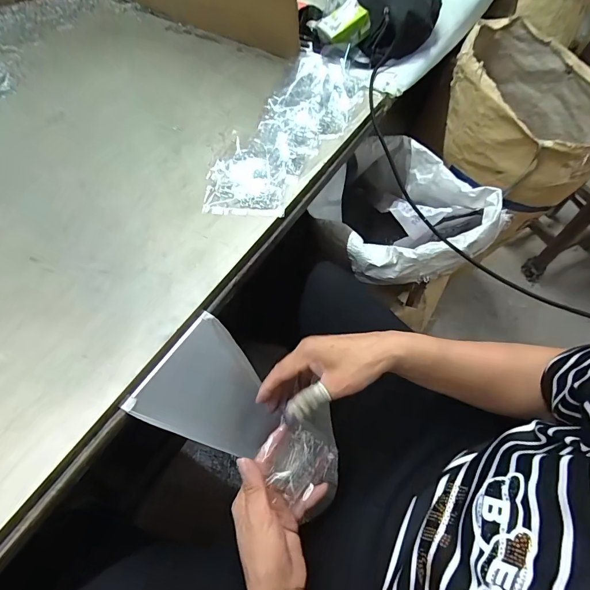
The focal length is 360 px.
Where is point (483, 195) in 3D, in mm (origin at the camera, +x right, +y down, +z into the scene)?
(310, -164, 588)

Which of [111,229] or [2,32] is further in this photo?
[2,32]

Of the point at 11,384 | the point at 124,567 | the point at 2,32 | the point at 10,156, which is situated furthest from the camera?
the point at 2,32

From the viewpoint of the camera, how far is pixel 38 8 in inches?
27.41

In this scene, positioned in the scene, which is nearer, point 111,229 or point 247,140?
point 111,229

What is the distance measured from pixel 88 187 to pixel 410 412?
1.625 feet

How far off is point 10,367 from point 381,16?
0.72 metres

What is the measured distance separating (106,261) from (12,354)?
0.408ft

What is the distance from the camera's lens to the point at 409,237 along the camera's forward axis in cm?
62.2

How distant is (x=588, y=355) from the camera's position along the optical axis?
325mm

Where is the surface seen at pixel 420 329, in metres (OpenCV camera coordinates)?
(0.318, 0.087, 0.910)

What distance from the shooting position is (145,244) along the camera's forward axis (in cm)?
40.6

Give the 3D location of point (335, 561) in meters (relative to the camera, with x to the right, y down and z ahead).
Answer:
(0.045, 0.293, 0.394)

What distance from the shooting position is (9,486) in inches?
11.12

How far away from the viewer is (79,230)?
41.6cm

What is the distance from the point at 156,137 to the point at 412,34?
0.48 metres

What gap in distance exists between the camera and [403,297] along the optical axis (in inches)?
25.97

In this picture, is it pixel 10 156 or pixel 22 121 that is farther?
pixel 22 121

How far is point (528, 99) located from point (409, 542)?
1064mm

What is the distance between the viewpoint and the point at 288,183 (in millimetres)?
463

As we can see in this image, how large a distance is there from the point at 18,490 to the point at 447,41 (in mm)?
963

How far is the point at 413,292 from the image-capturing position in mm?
672

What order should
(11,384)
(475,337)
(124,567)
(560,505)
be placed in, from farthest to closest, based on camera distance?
(475,337) → (124,567) → (11,384) → (560,505)
